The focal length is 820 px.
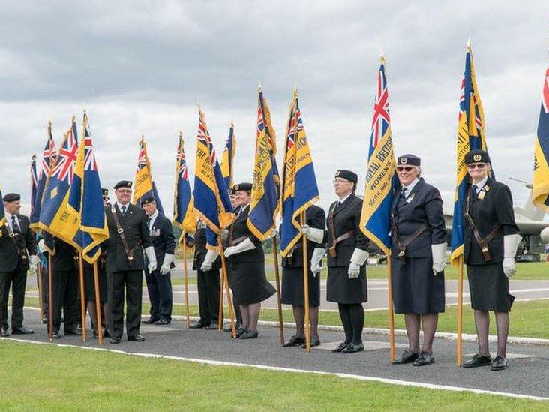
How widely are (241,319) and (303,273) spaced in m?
2.12

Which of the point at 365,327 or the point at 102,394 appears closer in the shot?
the point at 102,394

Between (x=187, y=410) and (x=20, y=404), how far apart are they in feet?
4.69

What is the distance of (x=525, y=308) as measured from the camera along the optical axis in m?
14.0

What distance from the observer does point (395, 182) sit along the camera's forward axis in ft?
29.1

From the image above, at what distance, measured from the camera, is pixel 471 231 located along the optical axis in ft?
26.0

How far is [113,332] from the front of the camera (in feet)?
35.0

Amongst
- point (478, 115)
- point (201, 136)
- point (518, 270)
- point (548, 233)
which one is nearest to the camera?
point (478, 115)

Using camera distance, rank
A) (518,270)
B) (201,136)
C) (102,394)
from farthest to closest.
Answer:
(518,270) > (201,136) > (102,394)

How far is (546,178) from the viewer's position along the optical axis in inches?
298

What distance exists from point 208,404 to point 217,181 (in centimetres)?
583

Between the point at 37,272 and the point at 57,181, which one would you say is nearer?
the point at 57,181

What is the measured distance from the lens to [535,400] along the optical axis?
19.7 ft

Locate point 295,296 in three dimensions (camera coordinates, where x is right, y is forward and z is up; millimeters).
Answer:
(263, 10093, -1108)

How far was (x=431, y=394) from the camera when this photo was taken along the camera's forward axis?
6347mm

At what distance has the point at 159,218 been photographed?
13.4 metres

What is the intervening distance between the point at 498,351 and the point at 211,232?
4994 mm

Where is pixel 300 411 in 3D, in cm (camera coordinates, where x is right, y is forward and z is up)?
(19, 589, -148)

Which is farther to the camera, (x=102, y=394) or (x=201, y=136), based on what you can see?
(x=201, y=136)

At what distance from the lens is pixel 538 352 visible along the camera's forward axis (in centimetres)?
916

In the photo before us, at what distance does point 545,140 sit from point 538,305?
7787 millimetres

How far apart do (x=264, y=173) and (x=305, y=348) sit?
2296 mm

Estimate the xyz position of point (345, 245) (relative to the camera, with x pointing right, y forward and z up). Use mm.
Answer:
(802, 9271, -450)
